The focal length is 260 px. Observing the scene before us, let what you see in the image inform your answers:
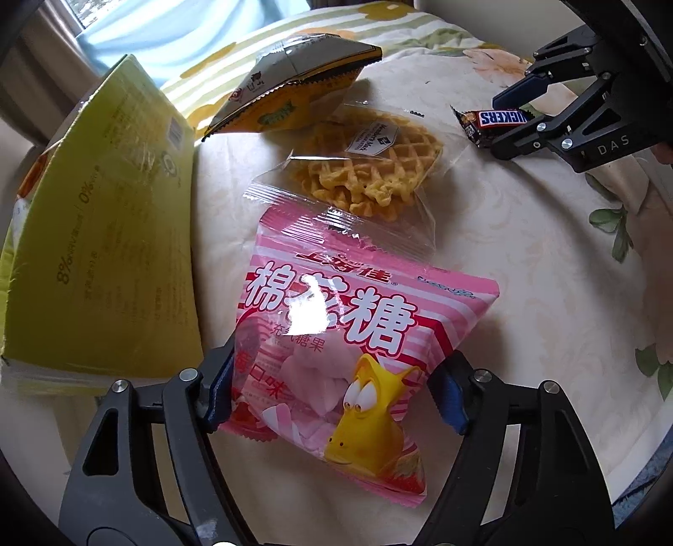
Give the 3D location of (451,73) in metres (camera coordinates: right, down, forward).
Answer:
(0.121, -0.192, 0.200)

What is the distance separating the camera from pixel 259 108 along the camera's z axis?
0.142 metres

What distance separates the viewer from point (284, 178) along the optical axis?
18.0 centimetres

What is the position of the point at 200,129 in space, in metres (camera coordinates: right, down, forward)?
(-0.345, -0.325, 0.536)

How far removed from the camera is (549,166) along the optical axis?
14.4 cm

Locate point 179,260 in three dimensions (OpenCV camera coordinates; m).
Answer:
(-0.102, 0.002, 0.147)

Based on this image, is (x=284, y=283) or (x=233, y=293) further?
(x=233, y=293)

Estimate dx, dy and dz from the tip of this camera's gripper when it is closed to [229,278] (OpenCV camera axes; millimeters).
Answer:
(-72, -20, 35)

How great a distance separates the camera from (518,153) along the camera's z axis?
13.6cm

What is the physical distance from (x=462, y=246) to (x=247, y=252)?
5.48 inches

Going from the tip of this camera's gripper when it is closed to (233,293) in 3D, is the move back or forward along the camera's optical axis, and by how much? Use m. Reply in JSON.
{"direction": "forward", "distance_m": 0.031}

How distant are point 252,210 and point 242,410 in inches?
5.48

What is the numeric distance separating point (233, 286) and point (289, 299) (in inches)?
3.70

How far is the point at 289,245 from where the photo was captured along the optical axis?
0.336 feet

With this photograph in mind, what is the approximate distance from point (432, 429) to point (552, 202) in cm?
17.0

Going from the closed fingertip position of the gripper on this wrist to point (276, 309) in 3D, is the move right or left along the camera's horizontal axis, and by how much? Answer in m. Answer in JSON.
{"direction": "left", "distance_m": 0.020}

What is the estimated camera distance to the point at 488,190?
5.87 inches

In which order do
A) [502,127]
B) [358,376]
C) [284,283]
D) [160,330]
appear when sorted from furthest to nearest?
[502,127]
[160,330]
[284,283]
[358,376]

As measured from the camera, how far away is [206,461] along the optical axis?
1.52 inches

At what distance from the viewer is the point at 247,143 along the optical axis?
0.694 ft

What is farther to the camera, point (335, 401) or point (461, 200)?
point (461, 200)

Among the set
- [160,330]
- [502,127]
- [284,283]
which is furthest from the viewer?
[502,127]

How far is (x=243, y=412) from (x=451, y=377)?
74mm

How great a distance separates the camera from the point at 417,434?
109 millimetres

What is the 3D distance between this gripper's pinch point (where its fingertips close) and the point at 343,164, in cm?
9.0

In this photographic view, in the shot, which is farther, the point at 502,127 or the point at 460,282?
the point at 502,127

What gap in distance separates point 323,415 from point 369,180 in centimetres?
11.8
